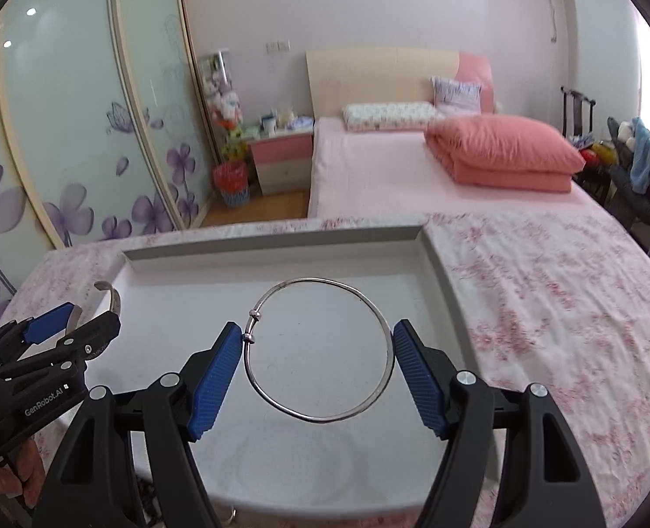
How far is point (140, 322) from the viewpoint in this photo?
0.215 metres

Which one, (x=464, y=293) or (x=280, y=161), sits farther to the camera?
(x=280, y=161)

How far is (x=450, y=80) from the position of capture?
1.533m

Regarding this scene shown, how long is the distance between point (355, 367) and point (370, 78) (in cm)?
207.5

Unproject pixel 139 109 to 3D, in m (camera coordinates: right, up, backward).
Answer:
(-1.015, 0.837, -1.032)

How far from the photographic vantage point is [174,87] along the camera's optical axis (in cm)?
135.1

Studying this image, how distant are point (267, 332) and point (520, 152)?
1131 mm

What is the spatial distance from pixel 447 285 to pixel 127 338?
282 millimetres

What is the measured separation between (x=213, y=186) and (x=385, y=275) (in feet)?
7.127

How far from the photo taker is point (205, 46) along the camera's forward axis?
1.441 m

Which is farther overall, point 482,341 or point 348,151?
point 348,151

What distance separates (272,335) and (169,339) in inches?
3.74

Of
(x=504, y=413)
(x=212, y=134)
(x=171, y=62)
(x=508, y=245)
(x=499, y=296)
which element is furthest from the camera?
(x=212, y=134)

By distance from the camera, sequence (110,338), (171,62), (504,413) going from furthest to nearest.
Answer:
1. (171,62)
2. (110,338)
3. (504,413)

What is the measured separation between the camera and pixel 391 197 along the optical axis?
0.936 metres

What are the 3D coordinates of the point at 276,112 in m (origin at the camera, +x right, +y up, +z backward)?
(-0.372, 1.183, -1.851)

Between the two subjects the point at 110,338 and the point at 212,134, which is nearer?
the point at 110,338

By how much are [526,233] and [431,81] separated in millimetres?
1982

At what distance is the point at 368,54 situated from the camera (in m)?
1.515

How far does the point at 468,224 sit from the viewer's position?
0.277m

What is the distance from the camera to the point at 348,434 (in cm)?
13.8

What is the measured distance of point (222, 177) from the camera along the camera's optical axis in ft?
5.814

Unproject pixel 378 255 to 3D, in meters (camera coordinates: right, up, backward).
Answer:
(0.048, 0.008, -0.239)
